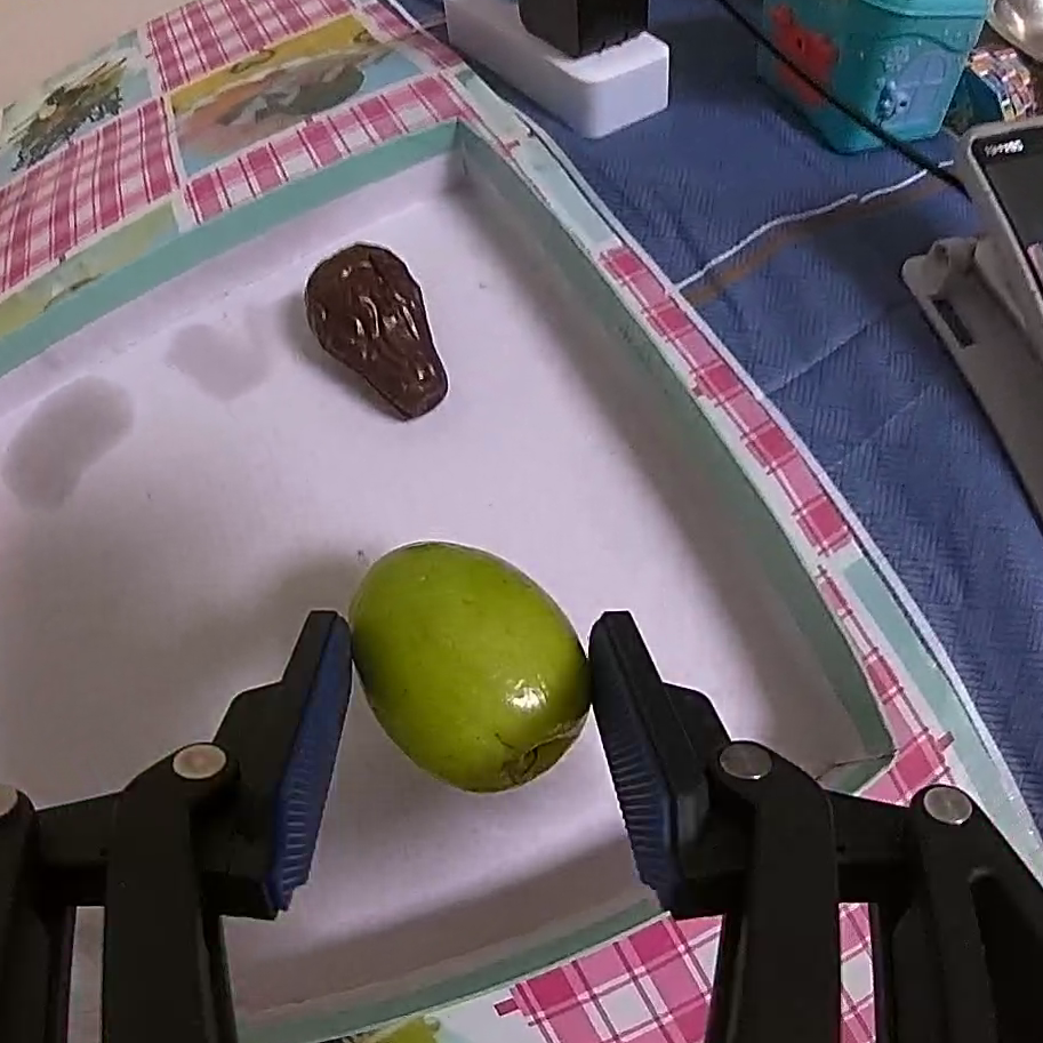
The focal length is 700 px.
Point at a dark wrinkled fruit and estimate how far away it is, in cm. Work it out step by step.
Pixel: (361, 296)
Opposite edges: (337, 360), (423, 306)
Size in the image = √((423 - 337)² + (360 - 306)²) = 102 px
Physical size ≈ 2.9 cm
Distance from the camera = focal length × physical size / size in the image = 700 × 2.9 / 102 = 19.9 cm
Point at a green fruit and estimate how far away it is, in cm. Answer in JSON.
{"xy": [468, 663], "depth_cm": 11.0}
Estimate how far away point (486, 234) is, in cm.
23.6
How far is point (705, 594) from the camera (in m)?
0.170
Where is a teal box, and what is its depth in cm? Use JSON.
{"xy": [875, 18], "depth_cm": 18.6}
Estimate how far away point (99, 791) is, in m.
0.165
